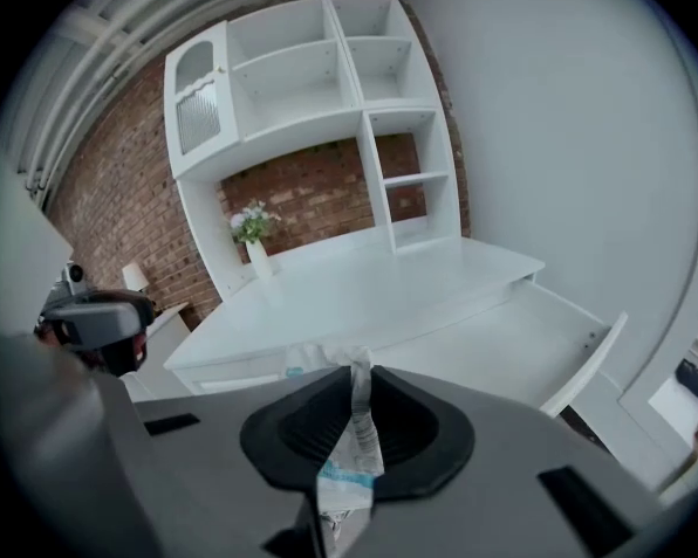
Distance of the spot at pixel (361, 262) from the lens? Tell me briefly.
=> 25.4 inches from the camera.
What is the distance between the camera and the spot at pixel (452, 178)? Tell me briefly.
=> That's 22.1 inches.
How far does the camera sit from the spot at pixel (465, 242)? Tell me briefly.
=> The depth is 22.6 inches.
